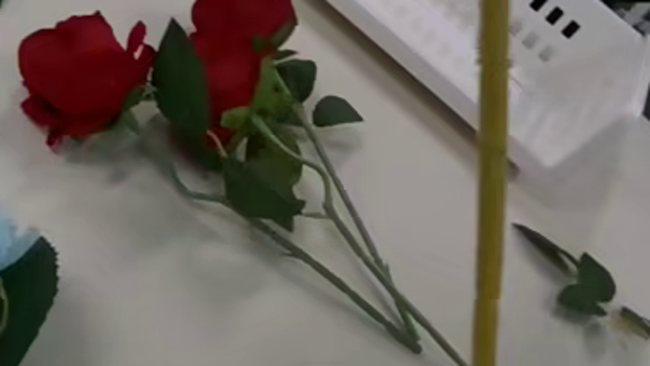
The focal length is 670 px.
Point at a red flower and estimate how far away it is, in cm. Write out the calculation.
Pixel: (79, 74)
Endpoints: (30, 95), (151, 49)
Size in the image = sqrt((151 - 30)^2 + (95 - 49)^2) = 129 px
Real size: about 7.8 cm
Depth = focal length * real size / size in the image = 670 * 7.8 / 129 = 40.5 cm
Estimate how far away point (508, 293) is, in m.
0.536
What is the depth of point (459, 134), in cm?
65.6
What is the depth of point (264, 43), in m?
0.494
